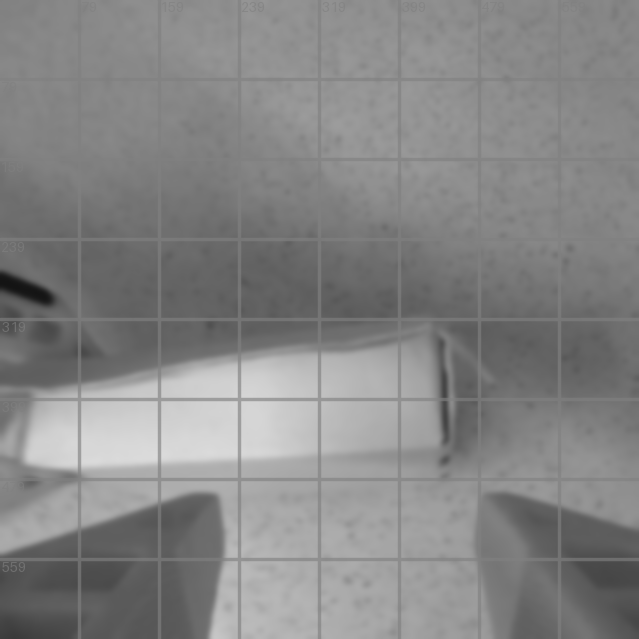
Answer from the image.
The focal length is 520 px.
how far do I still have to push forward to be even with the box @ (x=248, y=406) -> I'd say 6.8 cm.
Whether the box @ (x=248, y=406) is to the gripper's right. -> No.
